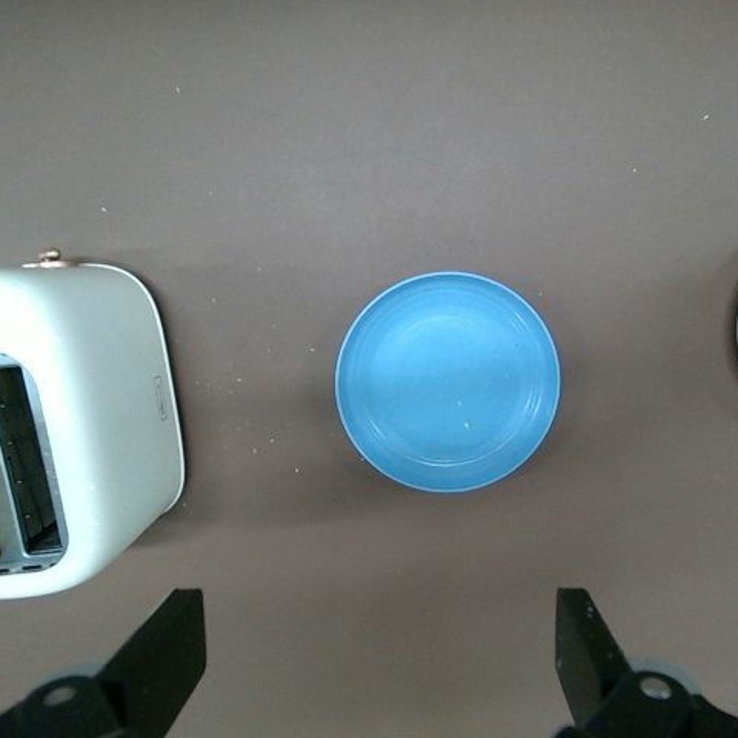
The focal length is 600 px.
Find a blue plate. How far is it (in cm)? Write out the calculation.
Location: (448, 368)
Opposite edges: (369, 461), (526, 303)
Span in the image = sqrt((526 - 369)^2 + (461 - 303)^2) = 223 px
Real span ≈ 19.7 cm
Depth = focal length * real span / span in the image = 600 * 19.7 / 223 = 53.0 cm
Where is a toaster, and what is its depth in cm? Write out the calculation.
Location: (51, 345)
Opposite edges: (28, 264), (79, 581)
Span in the image = sqrt((79 - 28)^2 + (581 - 264)^2) = 321 px
Real span ≈ 21.8 cm
Depth = focal length * real span / span in the image = 600 * 21.8 / 321 = 40.7 cm
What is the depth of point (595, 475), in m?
0.570
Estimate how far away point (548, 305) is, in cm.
53.9
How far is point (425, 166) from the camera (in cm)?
51.4
